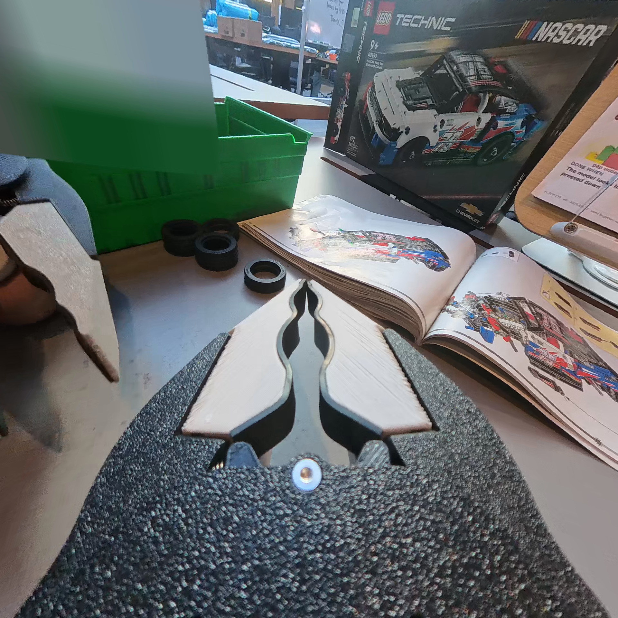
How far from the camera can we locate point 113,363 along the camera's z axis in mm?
126

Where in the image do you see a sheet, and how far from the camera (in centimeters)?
[585, 173], 30.8 centimeters

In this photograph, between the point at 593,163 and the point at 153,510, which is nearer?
the point at 153,510

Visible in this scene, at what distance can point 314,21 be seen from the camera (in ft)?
7.712

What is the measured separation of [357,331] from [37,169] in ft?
0.634

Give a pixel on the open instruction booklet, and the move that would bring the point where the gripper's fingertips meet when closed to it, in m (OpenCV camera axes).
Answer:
[384, 260], offset (0.082, -0.038, 0.126)

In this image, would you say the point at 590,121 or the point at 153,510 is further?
the point at 590,121

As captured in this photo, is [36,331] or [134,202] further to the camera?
[134,202]

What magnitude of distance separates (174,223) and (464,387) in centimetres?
32.7

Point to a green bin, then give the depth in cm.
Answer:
(187,187), 27.4 cm

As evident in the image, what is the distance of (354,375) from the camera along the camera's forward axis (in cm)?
7.9

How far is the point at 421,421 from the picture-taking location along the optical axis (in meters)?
0.066

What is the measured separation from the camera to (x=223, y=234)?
0.937 feet

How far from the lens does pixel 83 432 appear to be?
0.510ft

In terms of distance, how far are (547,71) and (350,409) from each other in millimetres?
515

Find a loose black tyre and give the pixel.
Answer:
[264, 276]

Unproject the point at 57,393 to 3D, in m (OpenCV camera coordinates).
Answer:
(-0.163, 0.055, 0.168)

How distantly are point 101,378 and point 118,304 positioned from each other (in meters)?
0.073

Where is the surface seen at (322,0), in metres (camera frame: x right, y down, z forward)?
(0.120, -2.697, 2.269)

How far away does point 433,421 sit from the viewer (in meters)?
0.066

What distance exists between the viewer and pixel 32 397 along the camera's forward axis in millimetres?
164
